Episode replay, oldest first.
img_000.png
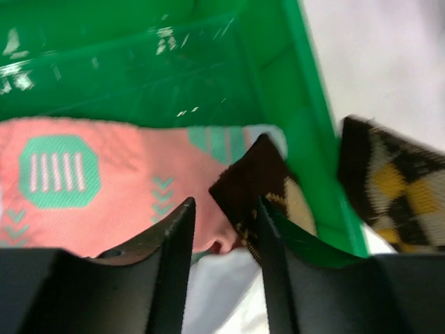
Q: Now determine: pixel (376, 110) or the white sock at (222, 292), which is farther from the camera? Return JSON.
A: {"value": "pixel (376, 110)"}
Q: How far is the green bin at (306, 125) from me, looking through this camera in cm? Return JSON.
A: {"value_cm": 17.9}
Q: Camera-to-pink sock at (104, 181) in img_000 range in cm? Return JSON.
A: {"value_cm": 16.7}
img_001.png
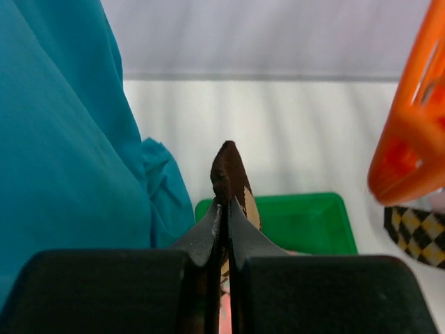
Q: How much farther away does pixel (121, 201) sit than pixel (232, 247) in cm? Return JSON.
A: {"value_cm": 17.8}
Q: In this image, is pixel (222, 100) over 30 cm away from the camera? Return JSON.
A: {"value": true}
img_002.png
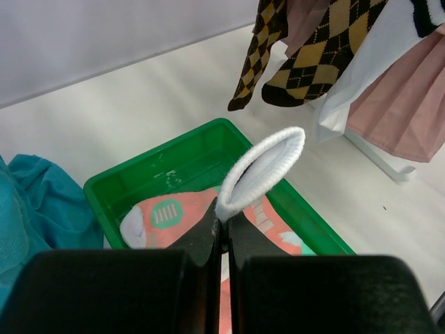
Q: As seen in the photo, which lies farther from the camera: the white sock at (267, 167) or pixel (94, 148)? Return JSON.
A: {"value": "pixel (94, 148)"}
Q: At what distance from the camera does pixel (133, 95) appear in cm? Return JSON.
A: {"value_cm": 56.5}
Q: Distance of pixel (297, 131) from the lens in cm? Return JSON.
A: {"value_cm": 13.9}
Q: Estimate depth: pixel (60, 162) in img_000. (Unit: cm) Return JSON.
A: {"value_cm": 16.2}
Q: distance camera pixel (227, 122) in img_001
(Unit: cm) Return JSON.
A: {"value_cm": 56.4}
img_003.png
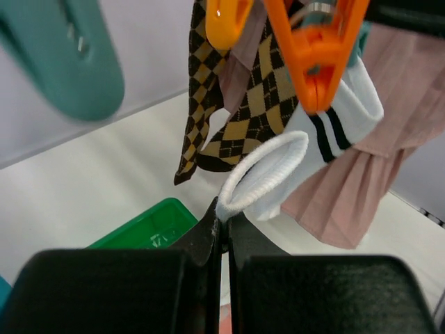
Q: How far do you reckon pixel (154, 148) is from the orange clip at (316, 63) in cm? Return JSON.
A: {"value_cm": 54.7}
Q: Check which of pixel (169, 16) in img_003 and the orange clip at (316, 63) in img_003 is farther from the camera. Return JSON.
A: {"value": "pixel (169, 16) in img_003"}
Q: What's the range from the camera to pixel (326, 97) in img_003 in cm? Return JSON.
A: {"value_cm": 9.4}
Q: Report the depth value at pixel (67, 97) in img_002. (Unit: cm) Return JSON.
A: {"value_cm": 55.0}
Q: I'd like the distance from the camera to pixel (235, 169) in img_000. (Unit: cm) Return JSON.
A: {"value_cm": 14.7}
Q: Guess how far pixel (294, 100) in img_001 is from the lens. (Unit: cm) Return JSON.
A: {"value_cm": 61.2}
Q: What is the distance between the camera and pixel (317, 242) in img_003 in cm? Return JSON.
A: {"value_cm": 48.8}
